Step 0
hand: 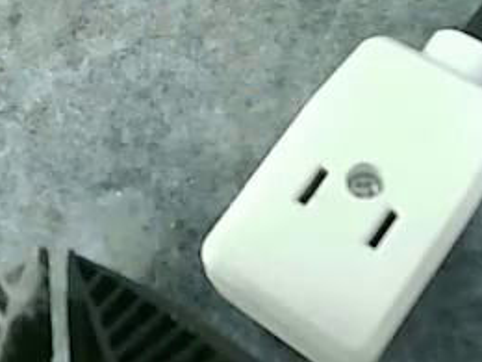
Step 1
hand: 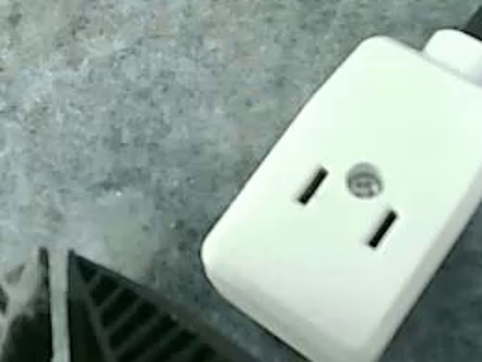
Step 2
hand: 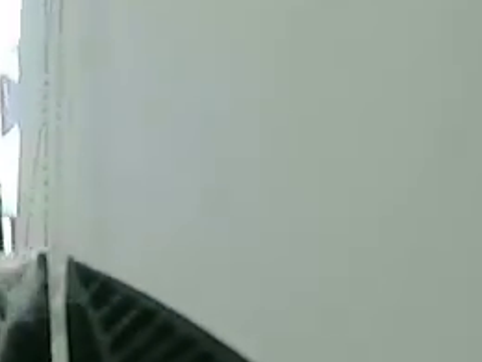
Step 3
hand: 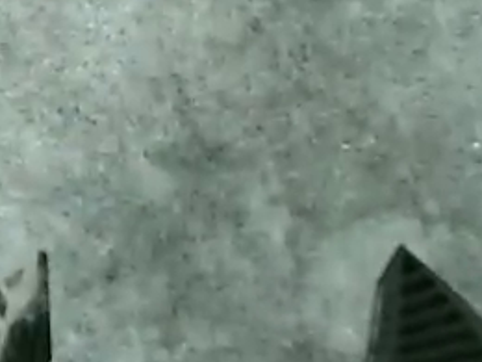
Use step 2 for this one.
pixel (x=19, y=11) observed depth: 83.1 cm
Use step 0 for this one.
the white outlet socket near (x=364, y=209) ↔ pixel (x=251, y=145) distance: 3.3 cm
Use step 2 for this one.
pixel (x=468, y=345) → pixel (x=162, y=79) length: 34.1 cm
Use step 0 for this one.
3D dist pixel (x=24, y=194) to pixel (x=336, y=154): 6.2 cm
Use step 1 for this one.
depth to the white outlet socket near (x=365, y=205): 12.8 cm
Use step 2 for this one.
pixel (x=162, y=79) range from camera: 76.9 cm
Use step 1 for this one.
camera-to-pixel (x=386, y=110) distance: 13.2 cm
